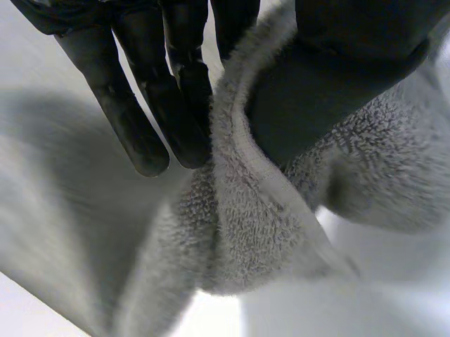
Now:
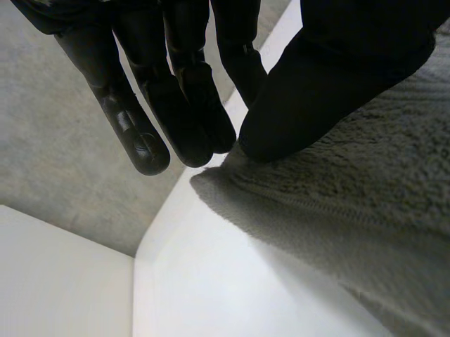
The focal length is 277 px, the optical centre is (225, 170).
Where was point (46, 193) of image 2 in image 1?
[57, 275]
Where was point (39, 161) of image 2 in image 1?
[61, 243]
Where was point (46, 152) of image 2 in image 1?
[70, 236]
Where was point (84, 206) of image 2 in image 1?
[88, 294]
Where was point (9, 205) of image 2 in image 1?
[19, 282]
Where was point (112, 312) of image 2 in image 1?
out of view
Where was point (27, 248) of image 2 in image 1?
out of view
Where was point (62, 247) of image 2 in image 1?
out of view
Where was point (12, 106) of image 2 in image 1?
[53, 192]
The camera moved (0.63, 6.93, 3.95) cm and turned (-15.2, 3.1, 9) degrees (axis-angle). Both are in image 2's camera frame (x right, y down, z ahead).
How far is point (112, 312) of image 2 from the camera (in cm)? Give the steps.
Same point in image 1: out of view, so can't triangulate
Depth by eye ~ 41.5 cm
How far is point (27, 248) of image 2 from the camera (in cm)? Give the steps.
Same point in image 1: out of view, so can't triangulate
Depth by eye ~ 43.9 cm
